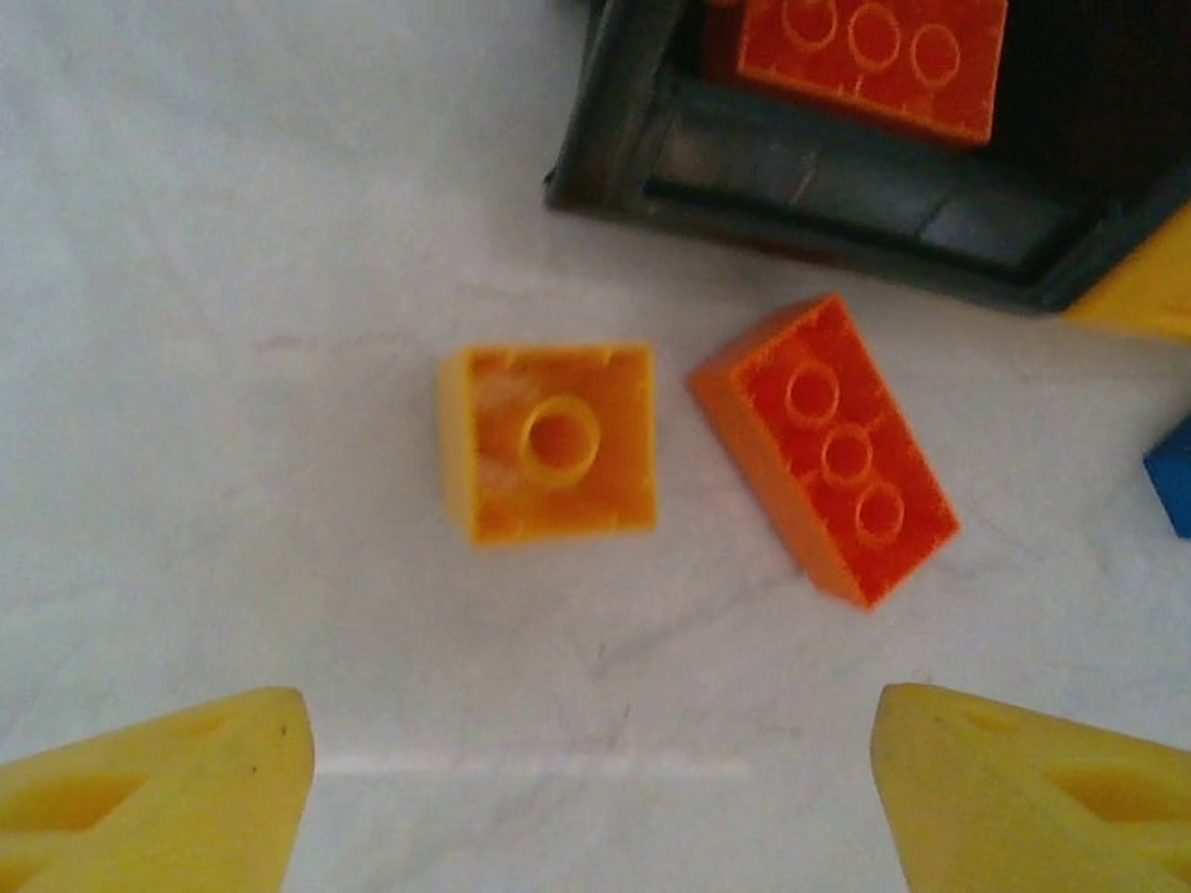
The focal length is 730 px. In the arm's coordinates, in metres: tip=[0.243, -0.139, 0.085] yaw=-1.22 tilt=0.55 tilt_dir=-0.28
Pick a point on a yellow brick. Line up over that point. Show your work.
Yellow brick: at (549, 441)
Going straight down, the gripper lands at: (481, 606)
Error right in the image ≈ 0.005 m
Error up in the image ≈ 0.036 m
Image right, in the arm's axes = (cos(yaw), sin(yaw)) = (cos(-1.22), sin(-1.22)) = (0.344, -0.939)
Image up, in the arm's axes = (-sin(yaw), cos(yaw)) = (0.939, 0.344)
Move = error right × image right + error up × image up = 0.005 × (0.344, -0.939) + 0.036 × (0.939, 0.344) = (0.036, 0.008) m
New position = tip + move = (0.243, -0.139) + (0.036, 0.008) = (0.279, -0.131) m
Distance to move = √(0.036² + 0.008²) = 0.037 m
Lined up to begin with (within 0.02 m)? 0.037 ≥ 0.02, so no
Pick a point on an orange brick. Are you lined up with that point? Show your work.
Orange brick: at (825, 447)
Going straight down, the gripper lands at: (481, 606)
Error right in the image ≈ 0.070 m
Error up in the image ≈ 0.034 m
Image right, in the arm's axes = (cos(yaw), sin(yaw)) = (cos(-1.22), sin(-1.22)) = (0.344, -0.939)
Image up, in the arm's axes = (-sin(yaw), cos(yaw)) = (0.939, 0.344)
Move = error right × image right + error up × image up = 0.070 × (0.344, -0.939) + 0.034 × (0.939, 0.344) = (0.056, -0.054) m
New position = tip + move = (0.243, -0.139) + (0.056, -0.054) = (0.299, -0.193) m
Distance to move = √(0.056² + (-0.054)²) = 0.078 m
Lined up (within 0.02 m)? 0.078 ≥ 0.02, so no
